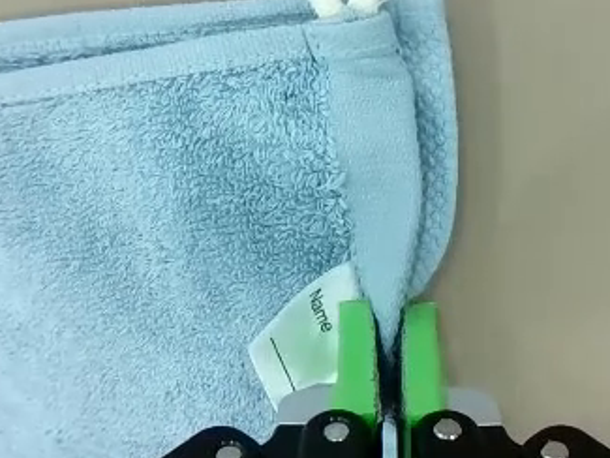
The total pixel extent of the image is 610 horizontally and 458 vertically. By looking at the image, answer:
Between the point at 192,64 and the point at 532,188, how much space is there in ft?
0.27

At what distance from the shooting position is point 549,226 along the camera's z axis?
0.15 metres

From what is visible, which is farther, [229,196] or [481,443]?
[229,196]

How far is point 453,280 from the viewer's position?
160 millimetres

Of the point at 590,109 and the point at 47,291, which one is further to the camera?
the point at 47,291

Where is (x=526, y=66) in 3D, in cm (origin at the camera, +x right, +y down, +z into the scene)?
(4.9, -3.6, 14.3)

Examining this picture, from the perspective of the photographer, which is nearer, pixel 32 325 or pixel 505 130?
pixel 505 130

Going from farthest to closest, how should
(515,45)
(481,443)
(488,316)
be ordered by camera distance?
(488,316) > (515,45) > (481,443)

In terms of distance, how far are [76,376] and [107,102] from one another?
3.01 inches

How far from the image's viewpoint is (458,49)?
144 mm

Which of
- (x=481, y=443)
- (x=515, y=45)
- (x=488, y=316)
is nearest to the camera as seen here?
(x=481, y=443)

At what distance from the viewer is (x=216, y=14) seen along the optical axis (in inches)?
5.85

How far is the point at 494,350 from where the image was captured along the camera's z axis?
0.16 m

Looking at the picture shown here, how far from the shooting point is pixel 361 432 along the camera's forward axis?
0.10 meters

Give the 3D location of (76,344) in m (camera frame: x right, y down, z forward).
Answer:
(-0.062, 0.032, 0.178)

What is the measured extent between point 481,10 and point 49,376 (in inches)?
5.87

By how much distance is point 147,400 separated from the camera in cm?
17.9

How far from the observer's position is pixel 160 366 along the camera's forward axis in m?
0.17

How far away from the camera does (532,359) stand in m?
0.16

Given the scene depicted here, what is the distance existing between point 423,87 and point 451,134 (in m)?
0.01

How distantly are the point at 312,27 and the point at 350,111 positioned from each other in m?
0.02

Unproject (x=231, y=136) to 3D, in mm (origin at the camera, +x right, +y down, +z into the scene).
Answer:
(-17, -21, 155)

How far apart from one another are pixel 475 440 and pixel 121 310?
0.343ft
